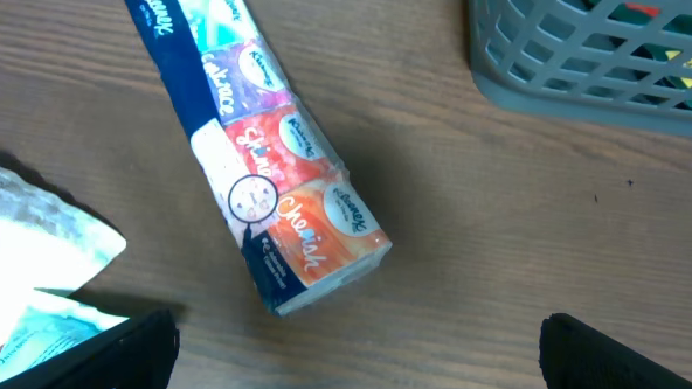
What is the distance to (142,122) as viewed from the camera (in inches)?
11.10

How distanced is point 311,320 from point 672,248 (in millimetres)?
283

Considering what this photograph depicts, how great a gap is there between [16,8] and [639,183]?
0.52 m

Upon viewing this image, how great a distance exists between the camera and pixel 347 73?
0.32 m

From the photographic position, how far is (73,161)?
0.27 metres

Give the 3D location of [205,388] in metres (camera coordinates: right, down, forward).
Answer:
(-0.082, 0.113, 0.222)

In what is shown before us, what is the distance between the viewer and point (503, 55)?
0.896 ft

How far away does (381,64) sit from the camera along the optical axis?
324mm

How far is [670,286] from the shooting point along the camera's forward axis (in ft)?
0.89

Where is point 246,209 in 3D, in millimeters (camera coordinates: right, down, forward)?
(-53, 8, 205)

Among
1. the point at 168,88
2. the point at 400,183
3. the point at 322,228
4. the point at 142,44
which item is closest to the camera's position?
the point at 322,228

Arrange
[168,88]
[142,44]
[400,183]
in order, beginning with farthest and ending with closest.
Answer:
[142,44]
[400,183]
[168,88]

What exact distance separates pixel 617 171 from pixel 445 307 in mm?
194

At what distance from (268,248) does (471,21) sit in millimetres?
264

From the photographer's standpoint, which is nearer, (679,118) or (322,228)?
(322,228)

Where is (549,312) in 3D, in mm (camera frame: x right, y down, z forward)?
(142, 82, 257)

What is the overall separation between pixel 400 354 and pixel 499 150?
0.579ft

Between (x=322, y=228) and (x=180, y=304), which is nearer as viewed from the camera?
(x=322, y=228)

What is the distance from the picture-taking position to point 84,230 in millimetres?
238

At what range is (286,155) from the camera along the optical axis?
0.22 metres

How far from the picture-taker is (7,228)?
0.21 metres

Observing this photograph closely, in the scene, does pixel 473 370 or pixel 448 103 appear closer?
pixel 473 370

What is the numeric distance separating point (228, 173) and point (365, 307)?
4.75 inches
